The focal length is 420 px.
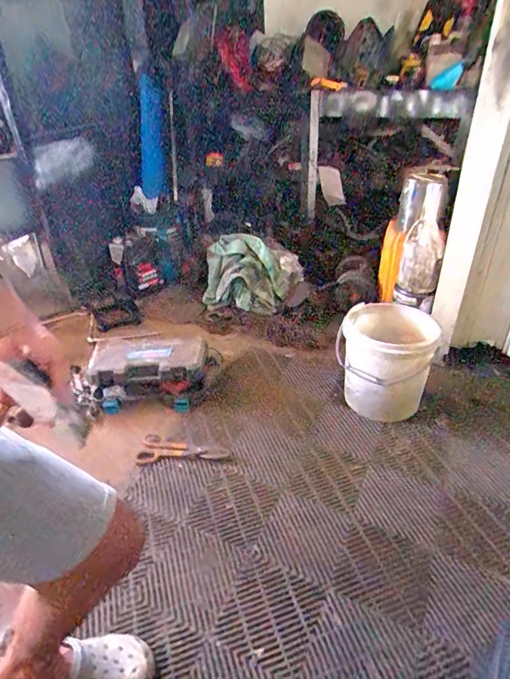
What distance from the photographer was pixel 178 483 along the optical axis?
4.002 feet

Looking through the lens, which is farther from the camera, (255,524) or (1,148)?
(1,148)

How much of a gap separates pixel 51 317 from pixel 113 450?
38.84 inches

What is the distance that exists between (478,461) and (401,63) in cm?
140.3

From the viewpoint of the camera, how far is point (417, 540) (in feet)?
3.573

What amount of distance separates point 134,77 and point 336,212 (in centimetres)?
118.6

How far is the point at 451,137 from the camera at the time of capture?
162.8 cm

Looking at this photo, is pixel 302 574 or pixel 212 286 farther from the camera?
pixel 212 286

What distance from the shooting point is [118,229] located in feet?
6.849

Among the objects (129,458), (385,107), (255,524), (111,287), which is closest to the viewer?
(255,524)

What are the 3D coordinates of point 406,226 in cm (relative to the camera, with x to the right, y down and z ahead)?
(59.7, -44.4, 166.2)

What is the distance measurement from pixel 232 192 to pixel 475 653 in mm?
2054

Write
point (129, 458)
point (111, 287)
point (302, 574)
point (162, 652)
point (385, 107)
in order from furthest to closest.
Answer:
point (111, 287), point (385, 107), point (129, 458), point (302, 574), point (162, 652)

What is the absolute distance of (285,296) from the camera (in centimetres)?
187.9

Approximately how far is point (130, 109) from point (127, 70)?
167 millimetres

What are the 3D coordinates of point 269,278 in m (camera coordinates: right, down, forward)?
(0.063, -0.273, 1.885)

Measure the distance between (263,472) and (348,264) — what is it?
122.7 centimetres

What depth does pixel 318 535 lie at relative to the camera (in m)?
1.095

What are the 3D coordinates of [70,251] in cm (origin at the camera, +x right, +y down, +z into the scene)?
(-91.0, -43.5, 207.6)

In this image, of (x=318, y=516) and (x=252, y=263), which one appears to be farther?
(x=252, y=263)

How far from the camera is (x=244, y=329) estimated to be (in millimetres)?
1898

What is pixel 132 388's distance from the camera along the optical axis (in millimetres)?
1477

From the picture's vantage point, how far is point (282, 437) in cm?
139.9
